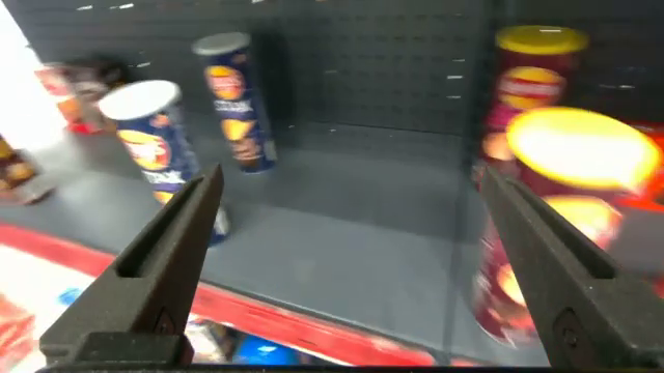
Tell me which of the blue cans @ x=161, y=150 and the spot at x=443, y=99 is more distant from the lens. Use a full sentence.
Of the blue cans @ x=161, y=150 and the spot at x=443, y=99, the one farther from the camera is the spot at x=443, y=99.
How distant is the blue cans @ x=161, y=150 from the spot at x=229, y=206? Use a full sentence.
The spot at x=229, y=206 and the blue cans @ x=161, y=150 sit about 7.1 in from each other.
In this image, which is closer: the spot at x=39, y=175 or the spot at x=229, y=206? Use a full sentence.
For the spot at x=39, y=175 versus the spot at x=229, y=206, closer to the camera is the spot at x=229, y=206.
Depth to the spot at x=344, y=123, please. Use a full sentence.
Relative to the camera, the spot at x=344, y=123 sits at a depth of 24.0 in.
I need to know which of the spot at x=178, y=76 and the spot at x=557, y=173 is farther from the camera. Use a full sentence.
Seen from the camera, of the spot at x=178, y=76 and the spot at x=557, y=173 the further one is the spot at x=178, y=76.
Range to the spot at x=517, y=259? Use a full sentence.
The image puts the spot at x=517, y=259 at a depth of 4.0 in.
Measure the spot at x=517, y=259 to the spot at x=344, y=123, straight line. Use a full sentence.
The 3D distance between the spot at x=517, y=259 and the spot at x=344, y=123 comes to 20.7 in.
